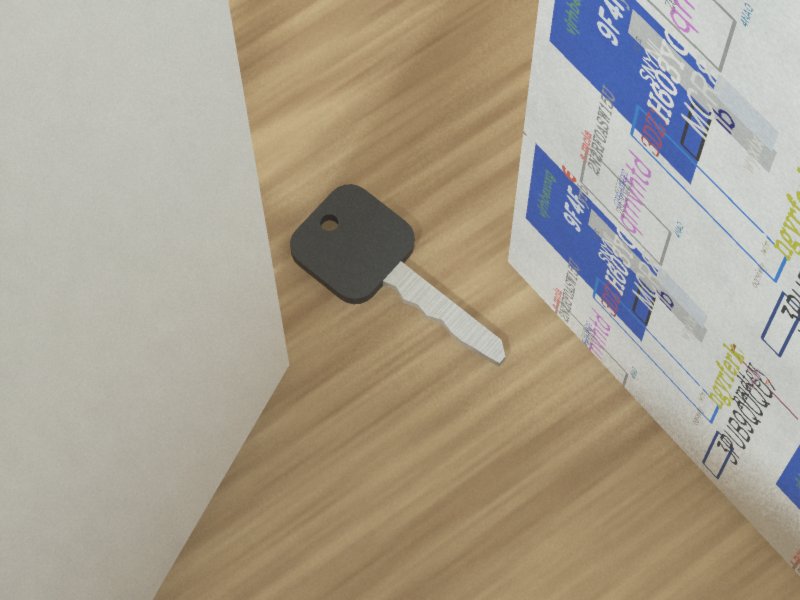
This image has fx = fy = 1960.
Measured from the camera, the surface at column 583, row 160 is 355 millimetres away.
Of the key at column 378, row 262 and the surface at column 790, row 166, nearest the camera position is the surface at column 790, row 166.
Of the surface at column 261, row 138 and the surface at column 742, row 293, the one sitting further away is the surface at column 261, row 138.
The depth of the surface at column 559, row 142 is 359 millimetres.
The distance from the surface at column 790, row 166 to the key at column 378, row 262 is 151 millimetres.
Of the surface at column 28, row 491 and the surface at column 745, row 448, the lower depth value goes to the surface at column 28, row 491.
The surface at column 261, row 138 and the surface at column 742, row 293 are 144 millimetres apart.
